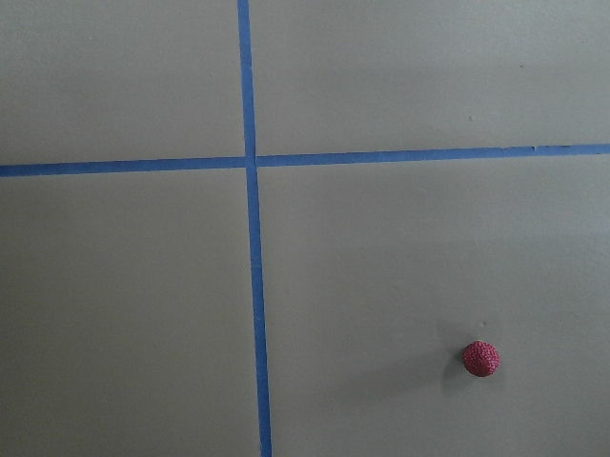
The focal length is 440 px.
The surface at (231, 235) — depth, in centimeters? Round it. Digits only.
39
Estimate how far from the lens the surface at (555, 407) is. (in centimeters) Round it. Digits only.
41
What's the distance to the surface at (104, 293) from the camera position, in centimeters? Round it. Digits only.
38
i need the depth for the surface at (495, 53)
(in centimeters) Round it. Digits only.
42
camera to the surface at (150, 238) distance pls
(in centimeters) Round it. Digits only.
39
